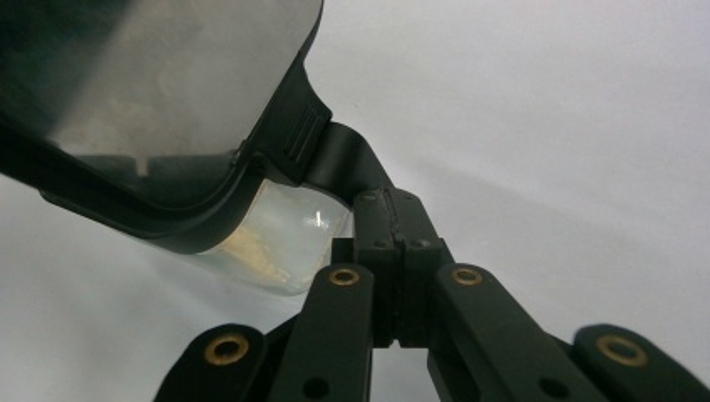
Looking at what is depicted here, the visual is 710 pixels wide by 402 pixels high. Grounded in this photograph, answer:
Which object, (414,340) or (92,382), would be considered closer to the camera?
(414,340)

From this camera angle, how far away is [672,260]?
0.119 m

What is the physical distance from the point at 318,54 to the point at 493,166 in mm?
126

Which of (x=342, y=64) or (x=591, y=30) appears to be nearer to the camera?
(x=591, y=30)

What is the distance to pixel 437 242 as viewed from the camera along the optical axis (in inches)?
3.11

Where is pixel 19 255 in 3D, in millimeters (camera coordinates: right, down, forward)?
(-221, 35, 239)

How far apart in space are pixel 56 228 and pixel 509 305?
281 millimetres

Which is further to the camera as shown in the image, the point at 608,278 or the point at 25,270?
the point at 25,270

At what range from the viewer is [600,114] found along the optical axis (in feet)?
0.482

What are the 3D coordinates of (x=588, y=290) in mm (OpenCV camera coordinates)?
(81, 30, 124)

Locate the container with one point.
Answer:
(287, 243)

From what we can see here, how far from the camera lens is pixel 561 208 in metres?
0.137

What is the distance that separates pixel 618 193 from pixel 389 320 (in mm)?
108

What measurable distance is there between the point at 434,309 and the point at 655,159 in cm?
11.8

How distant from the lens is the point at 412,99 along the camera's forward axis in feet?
0.597

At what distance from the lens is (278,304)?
16.1cm

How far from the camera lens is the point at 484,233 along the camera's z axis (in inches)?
5.66

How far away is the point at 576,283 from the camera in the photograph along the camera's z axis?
0.126 m
